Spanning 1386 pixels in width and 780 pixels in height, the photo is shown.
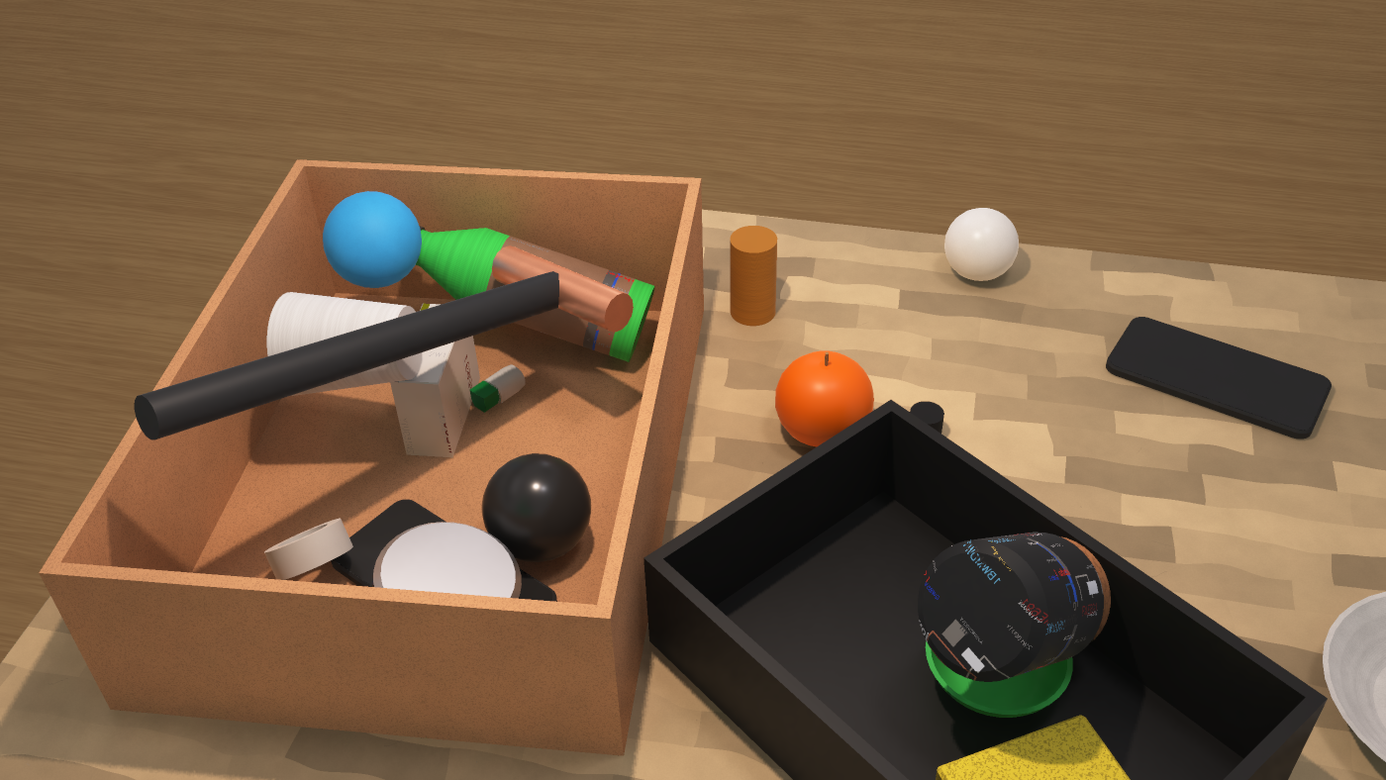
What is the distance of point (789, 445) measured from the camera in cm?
92.9

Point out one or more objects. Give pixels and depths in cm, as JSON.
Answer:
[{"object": "jar", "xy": [1012, 604], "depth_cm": 67.6}, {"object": "plug", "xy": [497, 388], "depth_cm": 95.1}]

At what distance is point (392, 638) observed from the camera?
70.1 centimetres

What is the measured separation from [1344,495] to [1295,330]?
0.566 feet

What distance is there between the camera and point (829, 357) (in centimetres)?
90.4

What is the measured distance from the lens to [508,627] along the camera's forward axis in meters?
0.682

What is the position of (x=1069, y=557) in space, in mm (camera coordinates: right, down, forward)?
(201, 90, 720)

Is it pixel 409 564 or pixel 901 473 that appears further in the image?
pixel 901 473

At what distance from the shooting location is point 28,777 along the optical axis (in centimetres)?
74.6

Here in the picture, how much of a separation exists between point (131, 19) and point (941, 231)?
6.342 feet

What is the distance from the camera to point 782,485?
2.630 ft

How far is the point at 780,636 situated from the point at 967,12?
247.4cm

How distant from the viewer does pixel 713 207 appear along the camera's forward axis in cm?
244.8

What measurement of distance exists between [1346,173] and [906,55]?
35.24 inches

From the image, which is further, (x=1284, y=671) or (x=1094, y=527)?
(x=1094, y=527)

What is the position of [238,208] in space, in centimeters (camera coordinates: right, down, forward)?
(-83.6, -33.4, 248.0)

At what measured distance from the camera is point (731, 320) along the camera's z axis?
103.4 centimetres

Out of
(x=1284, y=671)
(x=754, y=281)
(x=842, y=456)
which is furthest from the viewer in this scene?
(x=754, y=281)
